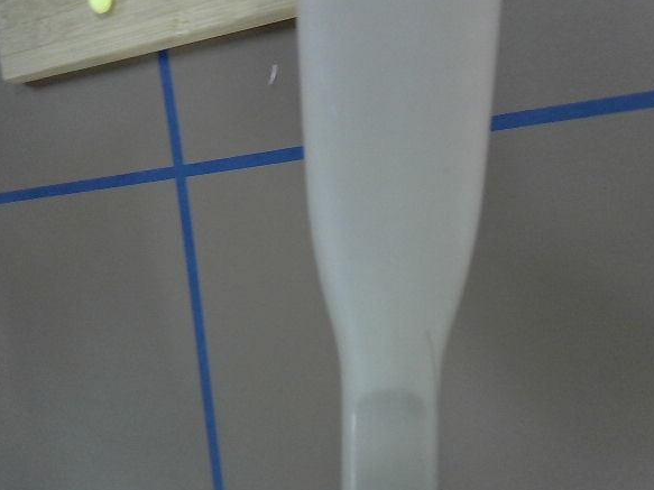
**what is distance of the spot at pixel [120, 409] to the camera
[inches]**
18.5 inches

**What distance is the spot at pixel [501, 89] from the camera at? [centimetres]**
33.6 centimetres

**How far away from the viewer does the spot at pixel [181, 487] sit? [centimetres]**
46.0 centimetres

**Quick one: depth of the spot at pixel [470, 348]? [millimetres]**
365 millimetres

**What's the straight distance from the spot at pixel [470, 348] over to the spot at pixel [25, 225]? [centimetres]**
40.5 centimetres

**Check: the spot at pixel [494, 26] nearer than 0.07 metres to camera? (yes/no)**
no

